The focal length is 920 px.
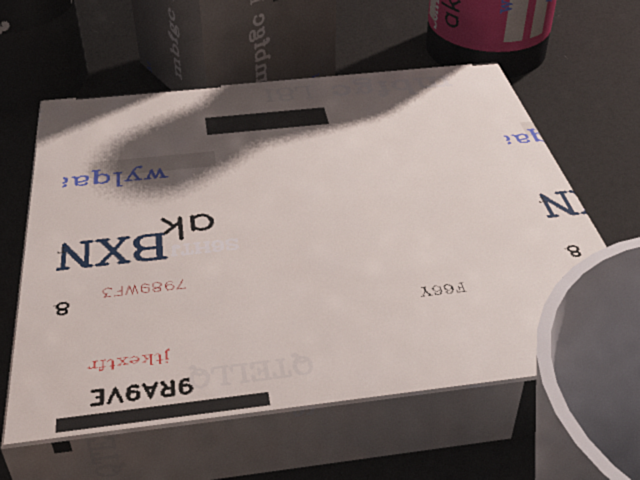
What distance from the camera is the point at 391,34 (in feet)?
1.560

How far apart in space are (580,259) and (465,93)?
4.11 inches

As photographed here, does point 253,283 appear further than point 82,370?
Yes

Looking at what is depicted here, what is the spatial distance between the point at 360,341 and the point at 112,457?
7.9cm

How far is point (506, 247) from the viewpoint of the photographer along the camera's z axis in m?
0.309

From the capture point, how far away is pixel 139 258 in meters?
0.304

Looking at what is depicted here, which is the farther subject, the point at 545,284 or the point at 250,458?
the point at 545,284

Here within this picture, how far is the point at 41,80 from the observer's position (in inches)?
16.31

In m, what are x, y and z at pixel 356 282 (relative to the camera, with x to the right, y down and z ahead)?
(0.012, 0.014, 0.296)

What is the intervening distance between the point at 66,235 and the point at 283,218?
7.4cm

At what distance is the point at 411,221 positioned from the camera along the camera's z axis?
319 mm

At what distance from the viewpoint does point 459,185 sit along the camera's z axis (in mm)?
334

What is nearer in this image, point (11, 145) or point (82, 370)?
point (82, 370)

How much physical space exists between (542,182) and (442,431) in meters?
0.108

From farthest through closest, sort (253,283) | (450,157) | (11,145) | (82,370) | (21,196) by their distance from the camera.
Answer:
(11,145), (21,196), (450,157), (253,283), (82,370)

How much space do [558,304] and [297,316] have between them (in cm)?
9.9

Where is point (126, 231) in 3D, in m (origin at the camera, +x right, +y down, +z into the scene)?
(-0.066, -0.003, 0.314)

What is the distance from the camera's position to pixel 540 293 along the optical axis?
0.959ft

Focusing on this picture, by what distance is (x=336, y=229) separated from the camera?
1.035ft

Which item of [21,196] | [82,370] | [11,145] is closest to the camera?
[82,370]

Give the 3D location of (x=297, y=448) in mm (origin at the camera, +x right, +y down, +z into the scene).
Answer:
(-7, 62, 270)

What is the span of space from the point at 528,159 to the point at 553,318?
0.153 meters

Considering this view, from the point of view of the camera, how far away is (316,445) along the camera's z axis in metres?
0.271
